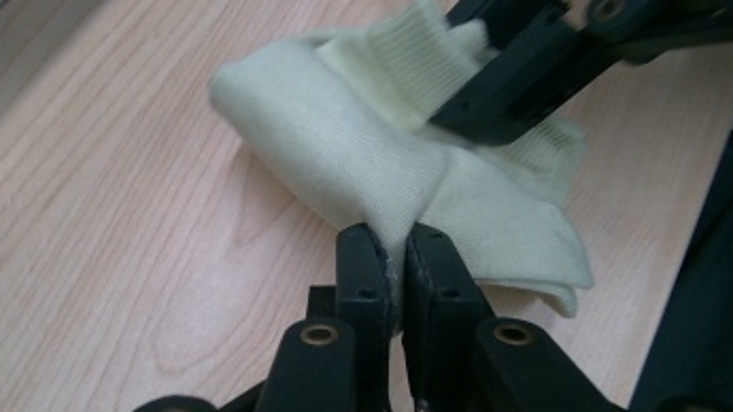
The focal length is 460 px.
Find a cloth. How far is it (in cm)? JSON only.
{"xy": [328, 100], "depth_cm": 9.5}
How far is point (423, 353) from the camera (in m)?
0.071
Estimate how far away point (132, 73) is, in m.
0.149
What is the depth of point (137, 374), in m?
0.130
